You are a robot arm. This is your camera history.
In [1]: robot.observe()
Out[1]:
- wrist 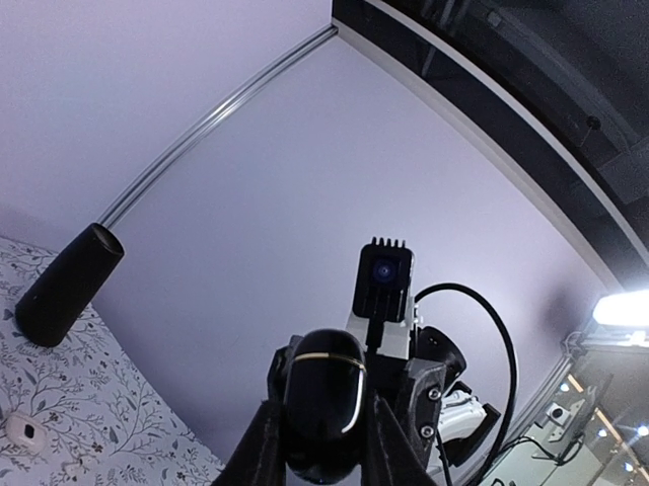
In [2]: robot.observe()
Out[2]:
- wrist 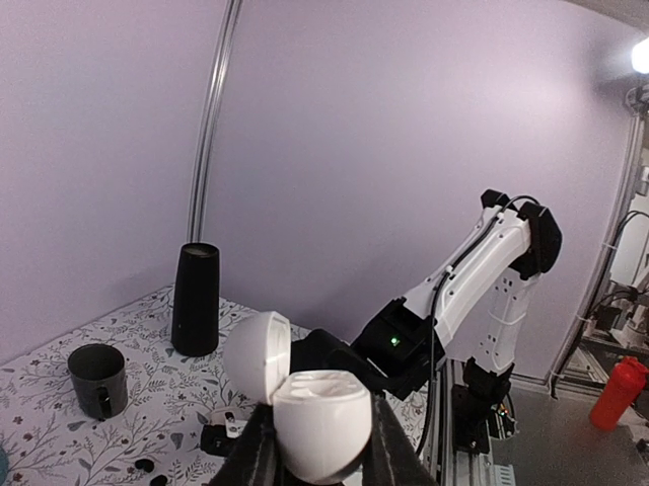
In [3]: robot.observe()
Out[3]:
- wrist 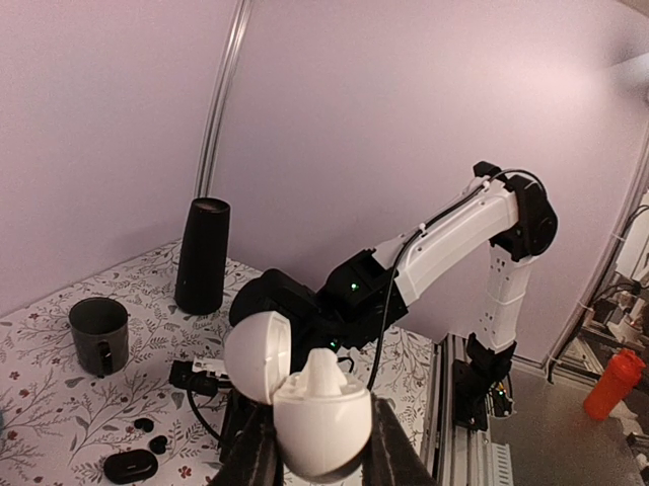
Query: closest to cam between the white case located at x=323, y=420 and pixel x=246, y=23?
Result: the white case located at x=323, y=420
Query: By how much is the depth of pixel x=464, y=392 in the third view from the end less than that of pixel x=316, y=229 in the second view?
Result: 14.5 inches
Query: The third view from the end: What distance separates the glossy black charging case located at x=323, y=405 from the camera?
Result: roughly 3.0 inches
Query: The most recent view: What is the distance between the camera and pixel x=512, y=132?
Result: roughly 25.0 inches
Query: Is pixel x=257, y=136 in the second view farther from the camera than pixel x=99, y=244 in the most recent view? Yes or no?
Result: yes
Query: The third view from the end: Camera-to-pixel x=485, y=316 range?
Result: roughly 27.3 inches
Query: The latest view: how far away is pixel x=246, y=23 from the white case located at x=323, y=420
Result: roughly 36.6 inches
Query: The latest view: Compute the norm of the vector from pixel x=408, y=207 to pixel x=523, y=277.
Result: roughly 14.0 inches
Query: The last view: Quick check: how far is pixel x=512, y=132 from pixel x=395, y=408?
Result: roughly 23.4 inches
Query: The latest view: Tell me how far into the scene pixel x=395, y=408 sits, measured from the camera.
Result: roughly 20.7 inches
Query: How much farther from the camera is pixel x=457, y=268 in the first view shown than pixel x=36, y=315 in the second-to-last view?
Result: 9.4 inches
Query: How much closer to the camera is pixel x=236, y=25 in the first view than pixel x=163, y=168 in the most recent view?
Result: 4.7 inches
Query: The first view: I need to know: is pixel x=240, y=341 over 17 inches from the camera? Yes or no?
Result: yes
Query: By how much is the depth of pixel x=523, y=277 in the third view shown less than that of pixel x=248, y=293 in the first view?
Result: 10.8 inches
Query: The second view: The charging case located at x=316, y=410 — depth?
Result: roughly 2.6 inches
